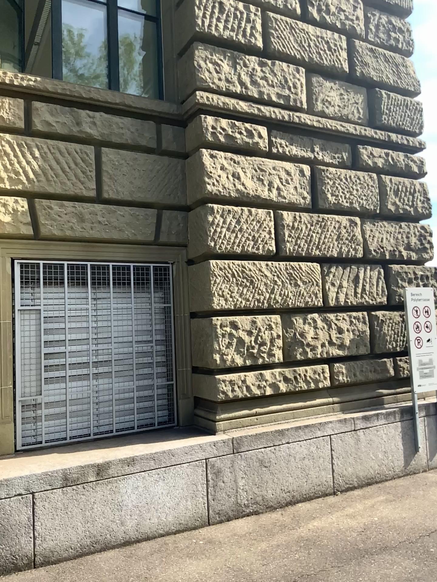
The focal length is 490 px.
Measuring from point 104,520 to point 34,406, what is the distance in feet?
3.59

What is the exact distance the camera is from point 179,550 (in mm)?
3432

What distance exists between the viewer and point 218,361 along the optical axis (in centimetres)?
423

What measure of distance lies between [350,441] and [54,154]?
370 centimetres

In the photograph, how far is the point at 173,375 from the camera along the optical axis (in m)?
4.53

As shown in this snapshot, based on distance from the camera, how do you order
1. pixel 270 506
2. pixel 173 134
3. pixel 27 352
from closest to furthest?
pixel 27 352
pixel 270 506
pixel 173 134

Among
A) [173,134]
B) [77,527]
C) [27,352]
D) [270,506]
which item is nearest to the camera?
[77,527]

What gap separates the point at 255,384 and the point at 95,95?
2.91m

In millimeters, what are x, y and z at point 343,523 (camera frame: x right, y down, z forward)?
(983, 1859, 3785)

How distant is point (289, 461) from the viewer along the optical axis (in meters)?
4.26

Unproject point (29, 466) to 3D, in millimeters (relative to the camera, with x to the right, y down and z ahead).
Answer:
(-1314, 1270, 3395)

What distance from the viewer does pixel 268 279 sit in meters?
4.56

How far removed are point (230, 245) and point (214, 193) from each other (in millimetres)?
490

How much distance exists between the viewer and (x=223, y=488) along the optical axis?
155 inches

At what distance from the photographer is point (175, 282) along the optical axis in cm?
452

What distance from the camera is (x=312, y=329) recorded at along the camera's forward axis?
475 centimetres

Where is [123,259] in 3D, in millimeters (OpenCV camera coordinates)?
(-849, -229, 4355)

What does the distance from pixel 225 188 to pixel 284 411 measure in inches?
83.9

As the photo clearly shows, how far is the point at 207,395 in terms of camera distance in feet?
14.2

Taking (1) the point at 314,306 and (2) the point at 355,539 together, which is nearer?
(2) the point at 355,539

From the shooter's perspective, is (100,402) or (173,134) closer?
(100,402)

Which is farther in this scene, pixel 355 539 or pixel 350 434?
pixel 350 434

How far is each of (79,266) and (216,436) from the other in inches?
73.6
